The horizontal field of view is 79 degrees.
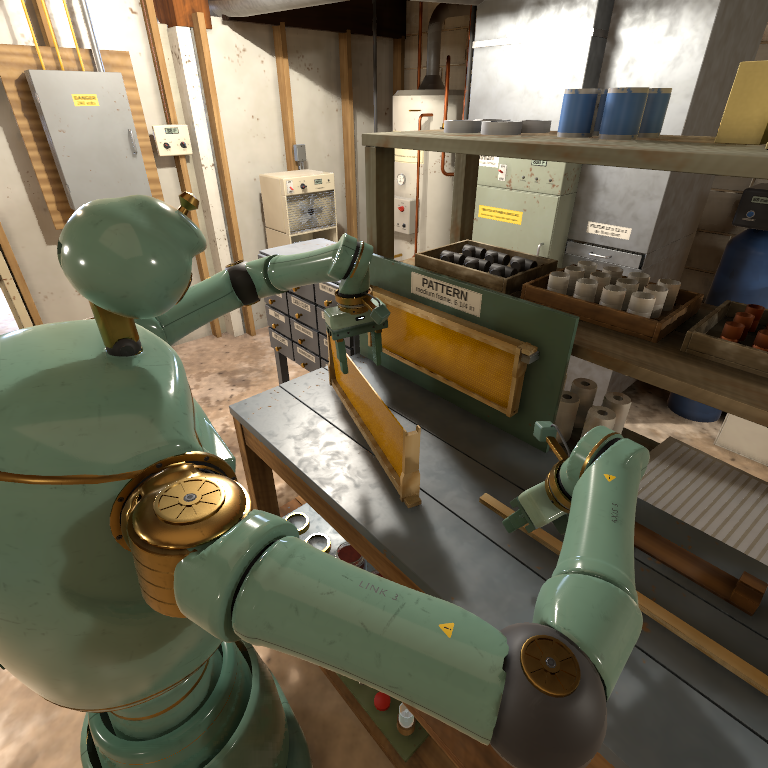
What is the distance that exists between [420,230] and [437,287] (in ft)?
7.565

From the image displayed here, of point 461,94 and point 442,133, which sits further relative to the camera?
point 461,94

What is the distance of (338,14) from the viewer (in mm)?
2951

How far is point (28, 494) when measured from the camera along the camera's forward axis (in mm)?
402

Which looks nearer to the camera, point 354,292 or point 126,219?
point 126,219

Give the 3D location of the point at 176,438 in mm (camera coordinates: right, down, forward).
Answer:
(-202, 53, 448)

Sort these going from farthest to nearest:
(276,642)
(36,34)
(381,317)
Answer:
(36,34) → (381,317) → (276,642)

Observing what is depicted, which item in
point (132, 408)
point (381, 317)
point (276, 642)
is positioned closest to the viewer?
point (276, 642)

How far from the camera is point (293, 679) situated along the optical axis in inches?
54.51

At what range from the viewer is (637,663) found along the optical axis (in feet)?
1.946

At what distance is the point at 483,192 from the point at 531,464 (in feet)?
5.995

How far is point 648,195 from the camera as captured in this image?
1933 mm

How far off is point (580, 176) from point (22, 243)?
2.906 meters

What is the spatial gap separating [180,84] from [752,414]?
124.36 inches

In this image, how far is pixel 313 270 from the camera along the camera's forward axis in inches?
32.89

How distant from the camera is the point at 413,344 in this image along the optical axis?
3.637 ft

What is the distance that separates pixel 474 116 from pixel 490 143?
5.671 feet

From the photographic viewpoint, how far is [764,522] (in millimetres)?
907

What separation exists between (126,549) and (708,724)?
67.7 centimetres

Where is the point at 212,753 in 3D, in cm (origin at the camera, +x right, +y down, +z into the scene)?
(-29.4, 63.4, 79.0)

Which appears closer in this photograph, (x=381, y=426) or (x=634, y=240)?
(x=381, y=426)

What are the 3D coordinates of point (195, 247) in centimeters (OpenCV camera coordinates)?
(-21.0, -15.2, 51.4)

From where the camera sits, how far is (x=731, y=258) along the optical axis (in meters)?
2.134
